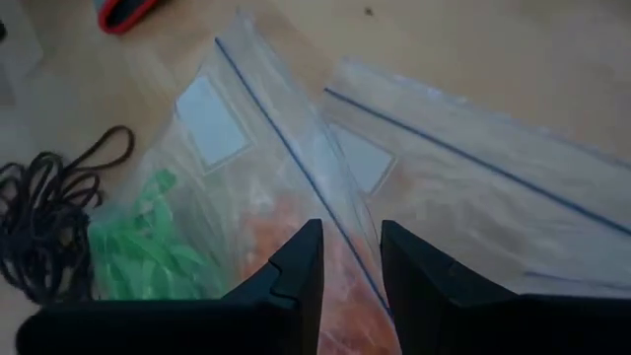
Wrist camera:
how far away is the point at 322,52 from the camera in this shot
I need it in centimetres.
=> 19.3 centimetres
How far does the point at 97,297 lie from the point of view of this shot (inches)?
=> 7.6 inches
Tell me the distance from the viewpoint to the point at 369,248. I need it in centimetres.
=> 14.7 centimetres
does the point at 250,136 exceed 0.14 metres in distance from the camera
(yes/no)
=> yes
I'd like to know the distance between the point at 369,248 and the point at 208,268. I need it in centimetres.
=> 8.5 centimetres
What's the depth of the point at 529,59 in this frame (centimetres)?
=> 15.6 centimetres
